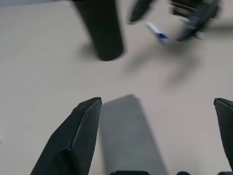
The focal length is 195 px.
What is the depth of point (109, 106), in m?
0.245
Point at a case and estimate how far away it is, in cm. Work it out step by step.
Position in the image: (129, 132)
Opposite edges: (101, 142), (153, 135)
Size in pixels = sqrt((153 - 101)^2 + (142 - 135)^2) = 52 px
Real size ≈ 5.7 cm
Depth = focal length * real size / size in pixels = 195 * 5.7 / 52 = 21.4 cm
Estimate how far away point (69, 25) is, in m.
0.553
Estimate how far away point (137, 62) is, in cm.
35.9
